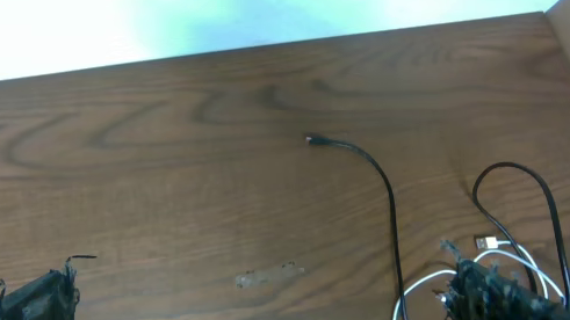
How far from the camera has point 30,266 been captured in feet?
1.309

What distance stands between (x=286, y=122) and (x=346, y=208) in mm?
136

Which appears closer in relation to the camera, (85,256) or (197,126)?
(85,256)

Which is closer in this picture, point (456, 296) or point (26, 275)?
point (456, 296)

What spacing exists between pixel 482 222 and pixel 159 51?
474 mm

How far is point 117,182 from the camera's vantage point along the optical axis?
1.462 feet

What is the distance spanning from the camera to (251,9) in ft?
1.528

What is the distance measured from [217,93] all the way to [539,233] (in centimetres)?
45.2

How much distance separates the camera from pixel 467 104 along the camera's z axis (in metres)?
0.555

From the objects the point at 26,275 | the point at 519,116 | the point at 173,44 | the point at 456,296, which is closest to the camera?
the point at 456,296

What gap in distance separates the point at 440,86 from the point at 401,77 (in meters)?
0.058

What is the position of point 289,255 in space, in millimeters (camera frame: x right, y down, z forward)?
(5, 114, 448)

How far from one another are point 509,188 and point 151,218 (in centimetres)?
46.2

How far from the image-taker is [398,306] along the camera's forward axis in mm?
446

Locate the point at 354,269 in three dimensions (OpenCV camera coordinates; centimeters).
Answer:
(8.2, 13.0, 45.3)

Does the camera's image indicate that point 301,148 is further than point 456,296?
Yes

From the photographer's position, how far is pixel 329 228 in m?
0.466

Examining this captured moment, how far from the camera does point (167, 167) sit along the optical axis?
0.461 metres

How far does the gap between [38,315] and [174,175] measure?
0.393 metres

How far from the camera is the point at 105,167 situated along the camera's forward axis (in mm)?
449

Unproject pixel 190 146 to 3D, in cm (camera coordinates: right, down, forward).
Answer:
(-12.1, -1.7, 47.5)

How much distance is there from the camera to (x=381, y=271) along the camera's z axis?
458mm

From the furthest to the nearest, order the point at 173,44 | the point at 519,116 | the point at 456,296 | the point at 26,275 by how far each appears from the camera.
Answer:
the point at 519,116 → the point at 173,44 → the point at 26,275 → the point at 456,296
